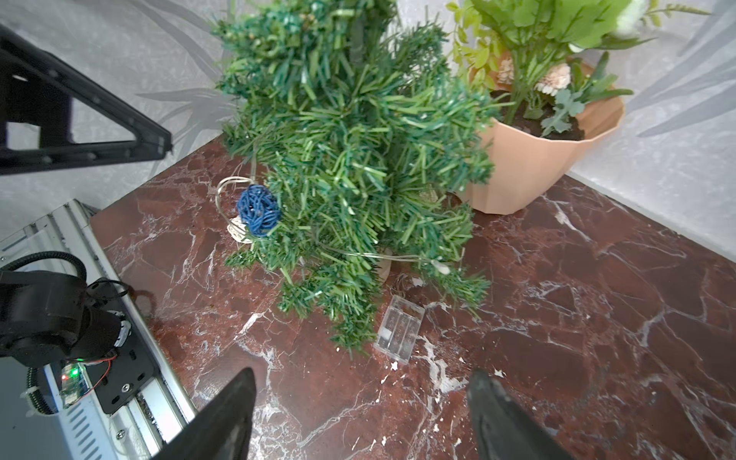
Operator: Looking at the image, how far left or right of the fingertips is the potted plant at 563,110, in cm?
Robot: 28.1 centimetres right to line up with the potted plant at 563,110.
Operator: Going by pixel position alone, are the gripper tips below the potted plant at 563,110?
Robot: Yes.
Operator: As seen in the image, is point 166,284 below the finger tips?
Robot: No.
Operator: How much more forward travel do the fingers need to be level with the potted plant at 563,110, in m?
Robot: Roughly 0.331 metres.
